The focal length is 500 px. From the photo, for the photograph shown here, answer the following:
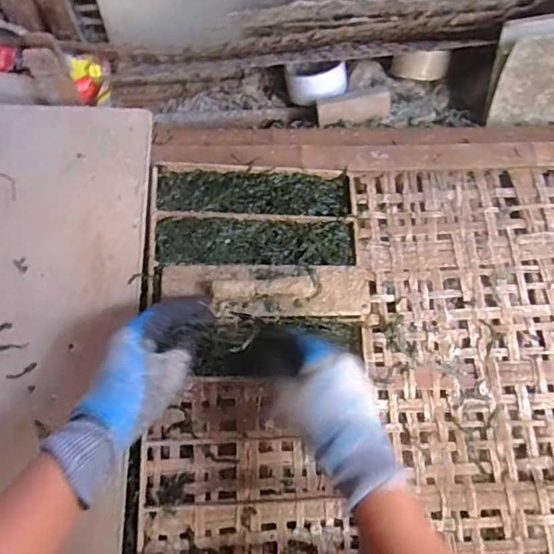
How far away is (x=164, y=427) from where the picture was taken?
508 millimetres

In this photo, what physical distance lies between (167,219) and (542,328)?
1.426 ft

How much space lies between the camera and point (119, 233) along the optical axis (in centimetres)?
53.6

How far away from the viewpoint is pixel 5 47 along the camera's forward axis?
607mm

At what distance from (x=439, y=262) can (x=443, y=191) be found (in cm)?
9.0

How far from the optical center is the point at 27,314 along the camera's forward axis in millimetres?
505

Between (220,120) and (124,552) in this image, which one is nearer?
(124,552)

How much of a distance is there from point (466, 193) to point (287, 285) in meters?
0.268

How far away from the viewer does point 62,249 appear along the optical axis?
52.7 centimetres

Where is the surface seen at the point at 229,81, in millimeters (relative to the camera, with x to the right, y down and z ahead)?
(-70, -291, 745)

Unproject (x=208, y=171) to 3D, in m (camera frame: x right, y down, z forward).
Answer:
(-0.079, -0.122, 0.579)

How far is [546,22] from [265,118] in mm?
362

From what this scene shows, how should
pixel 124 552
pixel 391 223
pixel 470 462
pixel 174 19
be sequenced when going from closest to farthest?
pixel 124 552
pixel 470 462
pixel 391 223
pixel 174 19

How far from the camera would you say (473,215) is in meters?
0.599

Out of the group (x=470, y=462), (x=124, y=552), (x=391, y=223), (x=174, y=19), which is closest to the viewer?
(x=124, y=552)

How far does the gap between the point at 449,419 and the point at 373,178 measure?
0.294m

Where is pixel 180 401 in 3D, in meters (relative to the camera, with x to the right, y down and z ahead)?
(-0.099, 0.129, 0.515)

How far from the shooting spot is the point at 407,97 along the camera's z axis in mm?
707

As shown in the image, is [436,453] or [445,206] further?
[445,206]

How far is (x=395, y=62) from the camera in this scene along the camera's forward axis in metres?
0.735

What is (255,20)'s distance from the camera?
55.0 centimetres

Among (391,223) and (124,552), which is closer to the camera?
(124,552)

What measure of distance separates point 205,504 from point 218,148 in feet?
1.310
